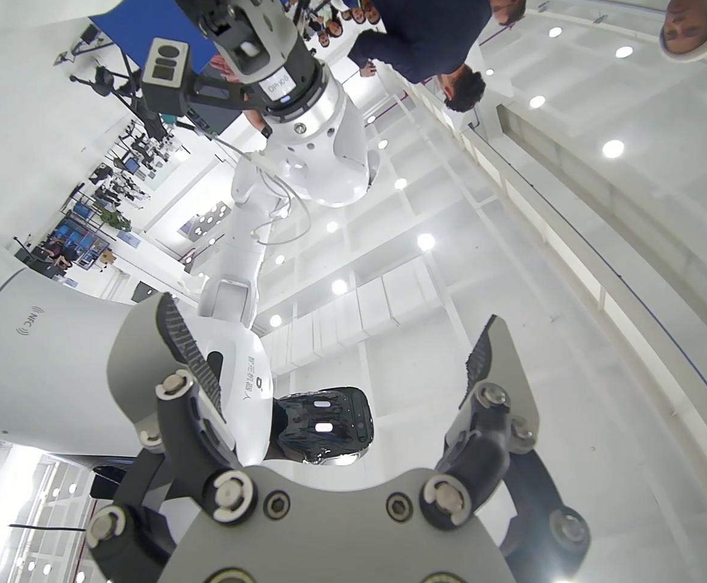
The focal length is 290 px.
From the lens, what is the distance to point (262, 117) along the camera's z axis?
27.5 centimetres

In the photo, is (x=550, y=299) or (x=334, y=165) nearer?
(x=334, y=165)

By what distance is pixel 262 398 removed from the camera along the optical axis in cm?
47.2

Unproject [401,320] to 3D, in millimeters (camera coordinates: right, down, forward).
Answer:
(883, 535, 5417)

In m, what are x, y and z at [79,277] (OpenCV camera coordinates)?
(-5.564, -0.309, 5.348)

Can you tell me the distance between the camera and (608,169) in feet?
12.712

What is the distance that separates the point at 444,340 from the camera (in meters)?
4.687

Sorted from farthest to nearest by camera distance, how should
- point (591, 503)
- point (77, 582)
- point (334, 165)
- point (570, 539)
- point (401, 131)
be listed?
1. point (401, 131)
2. point (77, 582)
3. point (591, 503)
4. point (334, 165)
5. point (570, 539)

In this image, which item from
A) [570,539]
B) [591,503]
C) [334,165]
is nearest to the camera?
[570,539]

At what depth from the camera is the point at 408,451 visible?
12.899 feet

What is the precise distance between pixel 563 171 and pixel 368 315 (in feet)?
13.332

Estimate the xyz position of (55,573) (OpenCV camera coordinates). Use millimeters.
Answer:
(-4972, 4707, 3675)

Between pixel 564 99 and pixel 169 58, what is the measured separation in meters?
6.193

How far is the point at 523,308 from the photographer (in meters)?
4.902

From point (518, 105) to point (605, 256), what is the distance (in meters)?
3.034

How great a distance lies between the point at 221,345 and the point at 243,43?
1.317ft

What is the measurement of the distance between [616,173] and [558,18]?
3.046 m

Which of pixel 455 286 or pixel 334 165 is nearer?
pixel 334 165

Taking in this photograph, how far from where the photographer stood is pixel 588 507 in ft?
11.073

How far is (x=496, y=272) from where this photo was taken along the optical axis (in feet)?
17.083

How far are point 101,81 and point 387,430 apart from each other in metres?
5.185

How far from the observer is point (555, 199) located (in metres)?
4.738

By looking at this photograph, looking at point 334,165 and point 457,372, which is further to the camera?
point 457,372
